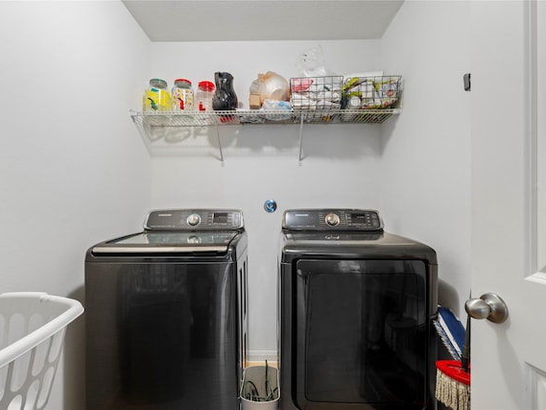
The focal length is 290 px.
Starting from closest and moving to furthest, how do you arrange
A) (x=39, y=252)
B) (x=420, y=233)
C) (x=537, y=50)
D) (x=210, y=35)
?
1. (x=537, y=50)
2. (x=39, y=252)
3. (x=420, y=233)
4. (x=210, y=35)

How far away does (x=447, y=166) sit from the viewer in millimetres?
1357

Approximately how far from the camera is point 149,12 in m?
1.81

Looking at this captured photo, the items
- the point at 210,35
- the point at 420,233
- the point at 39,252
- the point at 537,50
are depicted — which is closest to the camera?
the point at 537,50

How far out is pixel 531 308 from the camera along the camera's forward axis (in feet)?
2.01

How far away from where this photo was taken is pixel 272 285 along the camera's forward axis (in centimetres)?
215

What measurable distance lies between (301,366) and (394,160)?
137 cm

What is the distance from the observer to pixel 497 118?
68 centimetres

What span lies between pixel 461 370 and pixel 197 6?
222 cm

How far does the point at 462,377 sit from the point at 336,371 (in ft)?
1.60

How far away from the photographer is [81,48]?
1344mm

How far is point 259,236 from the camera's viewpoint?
2.16 m

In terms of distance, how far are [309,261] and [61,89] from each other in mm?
1292

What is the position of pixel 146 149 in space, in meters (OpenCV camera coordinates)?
(-0.91, -0.40, 2.08)

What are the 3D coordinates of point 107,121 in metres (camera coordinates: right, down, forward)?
(-0.90, -0.46, 1.57)

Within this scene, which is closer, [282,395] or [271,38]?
[282,395]

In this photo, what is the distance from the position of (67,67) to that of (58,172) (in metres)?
0.47

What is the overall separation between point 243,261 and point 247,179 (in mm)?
717

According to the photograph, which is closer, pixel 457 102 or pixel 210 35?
pixel 457 102

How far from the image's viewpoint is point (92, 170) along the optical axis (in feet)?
4.73

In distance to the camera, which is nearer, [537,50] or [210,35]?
[537,50]

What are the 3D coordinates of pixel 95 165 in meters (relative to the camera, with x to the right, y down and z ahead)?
(-0.91, -0.20, 1.47)

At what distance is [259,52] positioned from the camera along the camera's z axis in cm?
215
